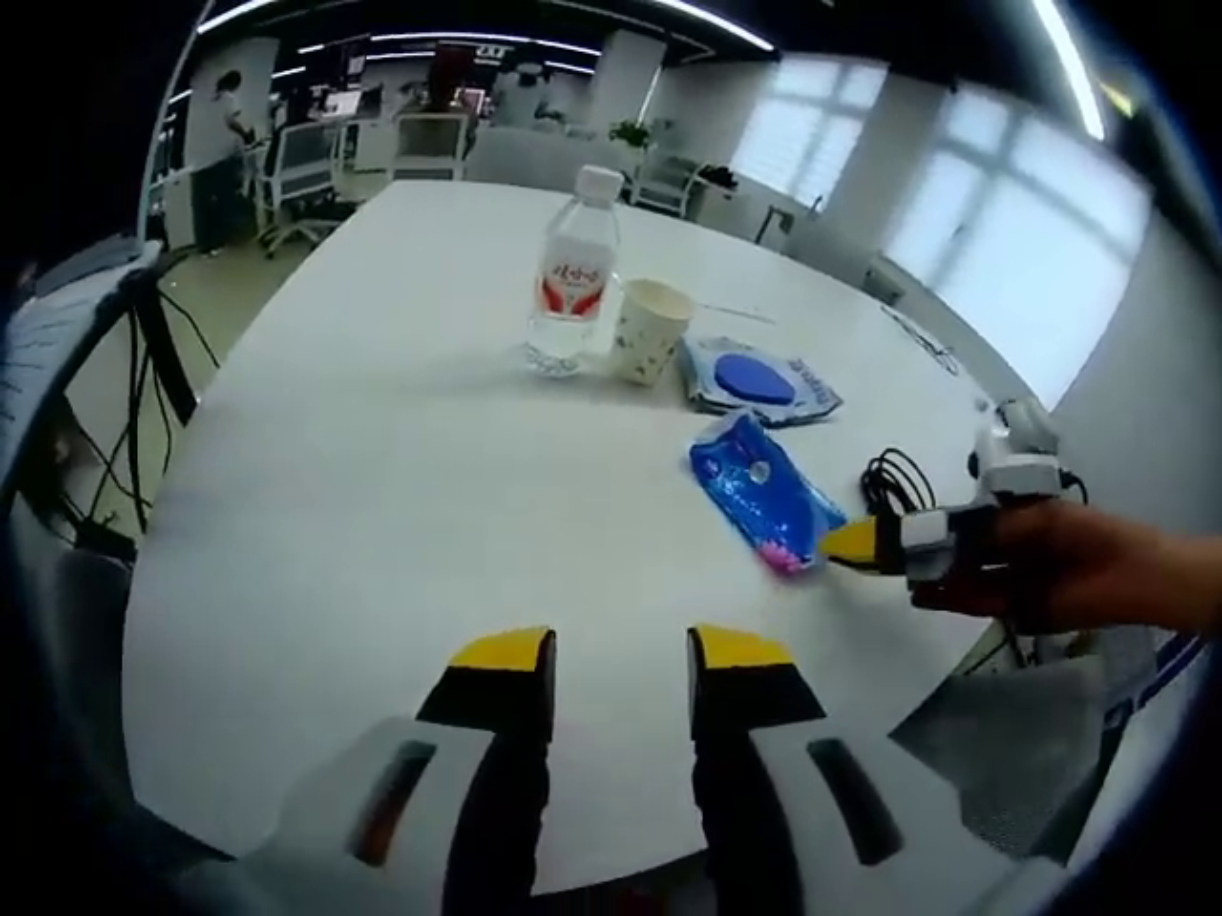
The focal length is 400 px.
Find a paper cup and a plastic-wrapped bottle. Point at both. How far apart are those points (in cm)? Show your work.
Paper cup: at (655, 313), depth ≈ 30.4 cm
Plastic-wrapped bottle: at (583, 233), depth ≈ 25.2 cm
Difference in the image plane ≈ 6.9 cm
Depth difference = 30.4 − 25.2 = 5.2 cm
Distance = √(difference in the image plane² + depth difference²) = √(6.9² + 5.2²) = 8.6 cm
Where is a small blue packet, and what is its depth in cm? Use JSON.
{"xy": [749, 476], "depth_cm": 30.6}
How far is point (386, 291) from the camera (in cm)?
36.4
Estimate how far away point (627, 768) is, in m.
0.155
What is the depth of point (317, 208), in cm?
195.9
